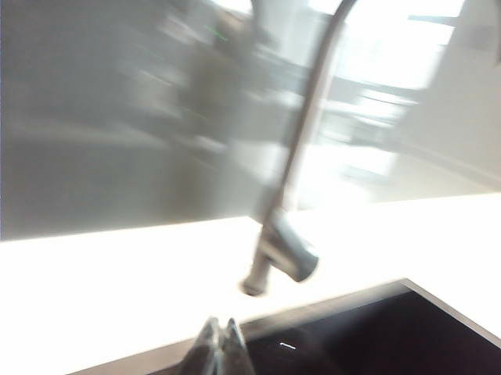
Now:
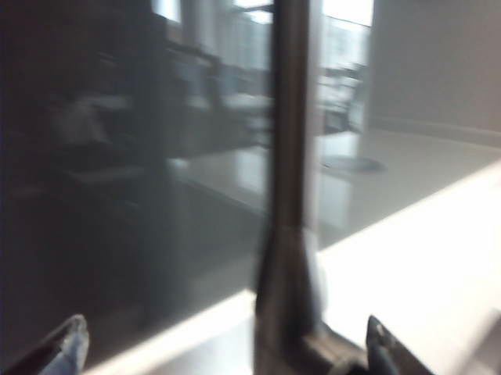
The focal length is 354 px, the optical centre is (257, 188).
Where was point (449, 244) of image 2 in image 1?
[389, 239]
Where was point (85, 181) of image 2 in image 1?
[191, 148]
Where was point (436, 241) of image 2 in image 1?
[378, 233]
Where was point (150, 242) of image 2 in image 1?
[209, 182]
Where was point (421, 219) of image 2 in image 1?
[369, 216]
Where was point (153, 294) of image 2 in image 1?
[204, 208]
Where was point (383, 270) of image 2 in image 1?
[333, 239]
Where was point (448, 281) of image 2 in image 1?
[374, 256]
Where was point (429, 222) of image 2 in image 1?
[374, 219]
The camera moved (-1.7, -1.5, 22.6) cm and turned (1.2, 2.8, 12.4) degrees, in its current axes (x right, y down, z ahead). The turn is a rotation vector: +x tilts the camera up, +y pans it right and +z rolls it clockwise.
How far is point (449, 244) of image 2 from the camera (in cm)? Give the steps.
Match in image 1: (389, 239)
Lens distortion: small
Corrected for the turn = (389, 239) rotated by (-1.2, -2.8, -12.4) degrees = (379, 218)
Parallax in x = 379 - 449 = -70 px
Pixels from centre = 379 - 257 = 122 px
Depth = (focal length × move right - pixels from centre × move ahead) / parallax = (354 × (-1.7) - 122 × 22.6) / (-70) = (-601.8 - 2757.2) / (-70) = -3359 / (-70) = 48.0 cm
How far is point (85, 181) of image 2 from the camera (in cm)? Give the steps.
Match in image 1: (191, 148)
Lens distortion: small
Corrected for the turn = (191, 148) rotated by (-1.2, -2.8, -12.4) degrees = (167, 172)
Parallax in x = 167 - 85 = 82 px
Pixels from centre = 167 - 257 = -90 px
Depth = (focal length × move right - pixels from centre × move ahead) / parallax = (354 × (-1.7) - (-90) × 22.6) / 82 = (-601.8 - (-2034)) / 82 = 1432.2 / 82 = 17.5 cm
